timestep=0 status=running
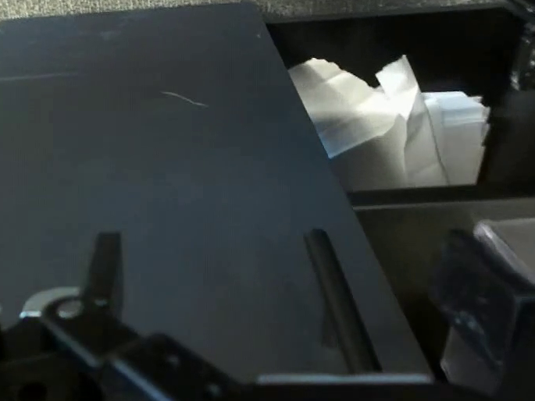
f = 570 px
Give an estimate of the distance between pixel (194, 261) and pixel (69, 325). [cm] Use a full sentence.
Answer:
The real-world distance between pixel (194, 261) and pixel (69, 325) is approximately 22 cm.
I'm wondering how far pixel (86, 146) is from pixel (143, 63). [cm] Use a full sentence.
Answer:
Between pixel (143, 63) and pixel (86, 146), the distance is 17 cm.
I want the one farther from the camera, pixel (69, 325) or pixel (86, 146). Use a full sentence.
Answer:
Of pixel (69, 325) and pixel (86, 146), the one farther from the camera is pixel (86, 146).
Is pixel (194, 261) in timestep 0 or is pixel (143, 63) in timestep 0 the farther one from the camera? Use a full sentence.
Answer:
Depth comparison of pixel (194, 261) in timestep 0 and pixel (143, 63) in timestep 0: the farther is pixel (143, 63) in timestep 0.
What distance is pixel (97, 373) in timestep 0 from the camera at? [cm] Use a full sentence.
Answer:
Pixel (97, 373) in timestep 0 is at a depth of 9 cm.
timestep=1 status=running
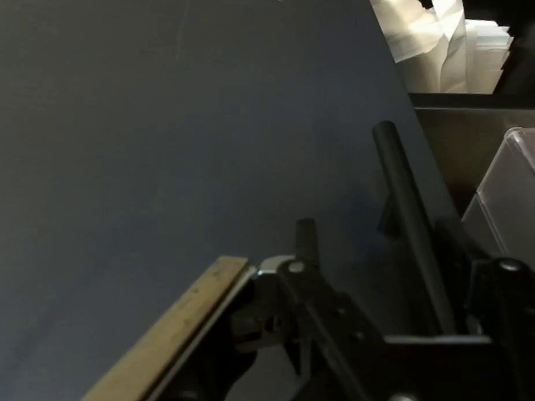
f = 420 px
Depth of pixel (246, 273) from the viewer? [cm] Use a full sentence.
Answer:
Pixel (246, 273) has a depth from the camera of 12 cm.
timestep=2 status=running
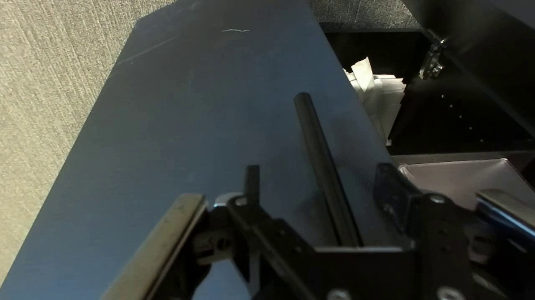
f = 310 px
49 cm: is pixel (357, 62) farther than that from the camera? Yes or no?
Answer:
Yes.
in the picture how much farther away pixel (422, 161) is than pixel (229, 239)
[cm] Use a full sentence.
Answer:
Relative to pixel (229, 239), pixel (422, 161) is further back by 30 cm.
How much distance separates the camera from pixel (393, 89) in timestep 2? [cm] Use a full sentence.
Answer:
Pixel (393, 89) in timestep 2 sits 71 cm from the camera.
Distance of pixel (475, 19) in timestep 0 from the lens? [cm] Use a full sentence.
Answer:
Measured from the camera, pixel (475, 19) in timestep 0 is 74 cm away.
